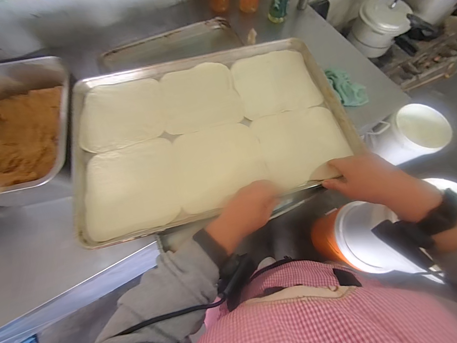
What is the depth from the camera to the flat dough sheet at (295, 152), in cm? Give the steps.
Edge pixels: (266, 163), (343, 134)
True span across the line of sight ≈ 18.7 cm
Span in pixels = √((343 - 266)² + (163 - 134)²) = 82 px
Focal length ≈ 200 px
Distance from the camera = focal length × true span / span in pixels = 200 × 18.7 / 82 = 45.6 cm
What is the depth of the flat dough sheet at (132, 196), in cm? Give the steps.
Edge pixels: (166, 139), (94, 241)
True span across the line of sight ≈ 25.8 cm
Span in pixels = √((166 - 94)² + (241 - 139)²) = 125 px
Distance from the camera = focal length × true span / span in pixels = 200 × 25.8 / 125 = 41.3 cm
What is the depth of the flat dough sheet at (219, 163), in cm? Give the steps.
Edge pixels: (179, 179), (264, 158)
True span across the line of sight ≈ 19.4 cm
Span in pixels = √((264 - 179)² + (179 - 158)²) = 88 px
Distance from the camera = focal length × true span / span in pixels = 200 × 19.4 / 88 = 44.1 cm
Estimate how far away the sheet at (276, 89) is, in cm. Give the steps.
Edge pixels: (238, 93), (310, 75)
True span across the line of sight ≈ 18.9 cm
Span in pixels = √((310 - 238)² + (93 - 75)²) = 74 px
Distance from the camera = focal length × true span / span in pixels = 200 × 18.9 / 74 = 51.1 cm
